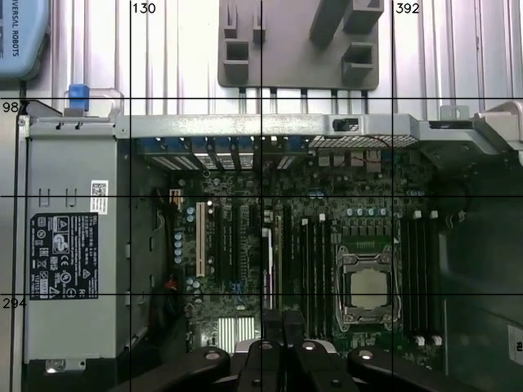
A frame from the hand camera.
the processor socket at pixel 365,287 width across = 3.0 in.
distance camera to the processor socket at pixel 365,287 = 15.0 in.
